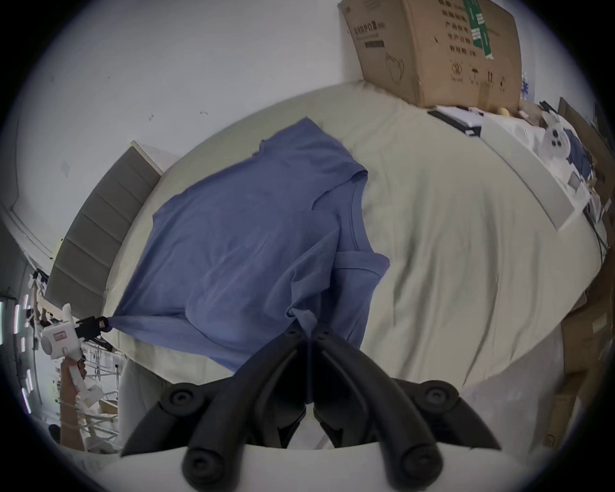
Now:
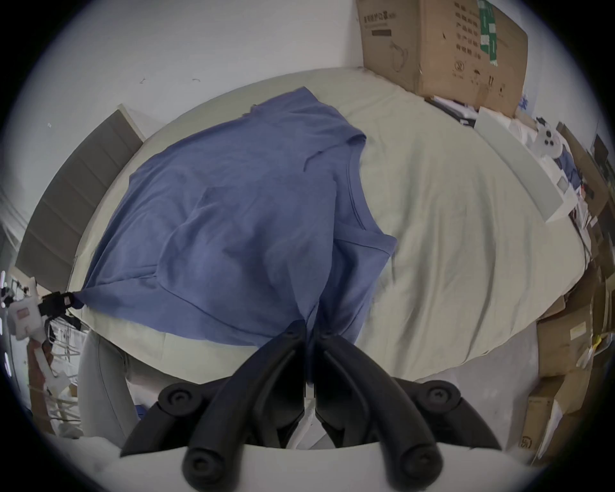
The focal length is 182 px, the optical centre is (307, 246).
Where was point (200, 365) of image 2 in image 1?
hidden
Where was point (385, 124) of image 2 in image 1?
[389, 154]
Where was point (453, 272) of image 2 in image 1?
[451, 312]
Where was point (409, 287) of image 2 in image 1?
[408, 329]
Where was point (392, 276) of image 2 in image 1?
[393, 320]
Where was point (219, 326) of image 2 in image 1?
hidden
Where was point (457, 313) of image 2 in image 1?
[453, 348]
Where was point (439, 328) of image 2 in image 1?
[434, 363]
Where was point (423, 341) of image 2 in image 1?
[419, 375]
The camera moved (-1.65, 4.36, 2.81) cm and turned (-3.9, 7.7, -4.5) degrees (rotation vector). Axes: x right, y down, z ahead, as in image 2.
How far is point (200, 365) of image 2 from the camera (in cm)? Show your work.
In image 1: hidden, so can't triangulate
Depth ≈ 13.4 cm
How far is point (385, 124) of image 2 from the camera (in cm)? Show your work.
In image 1: (389, 154)
Lens distortion: too large to triangulate
Depth ≈ 26.2 cm
